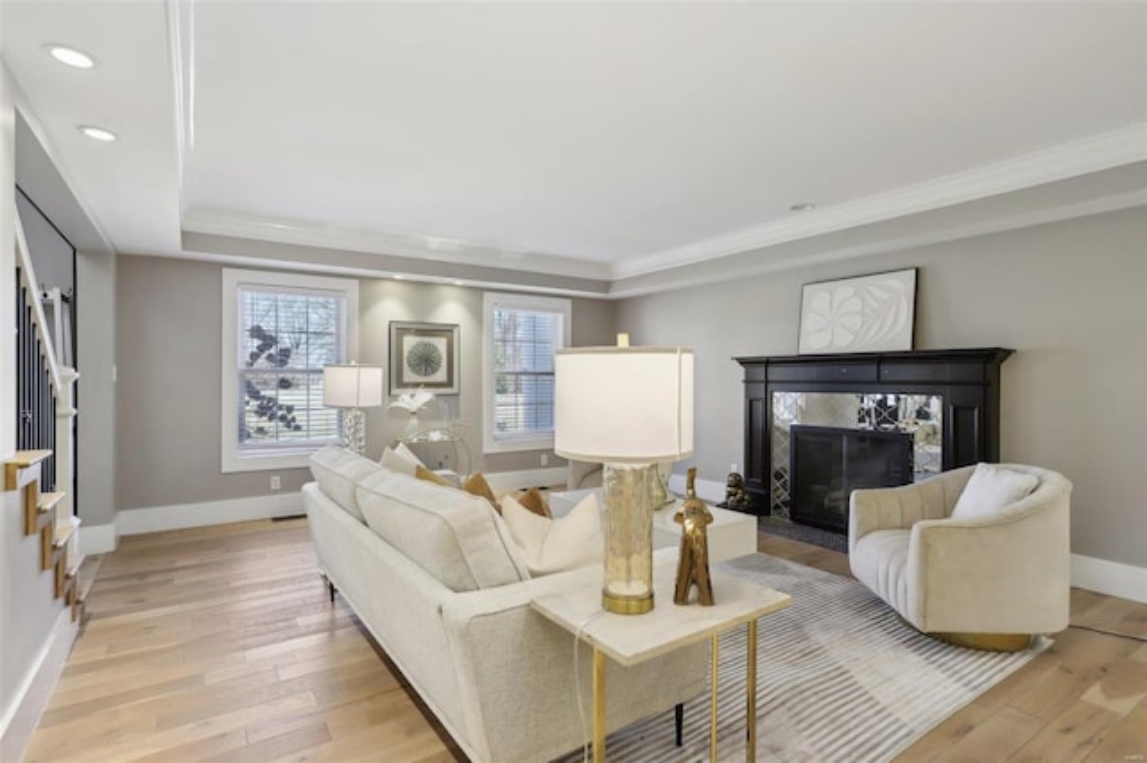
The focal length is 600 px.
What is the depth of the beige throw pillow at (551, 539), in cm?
196.1
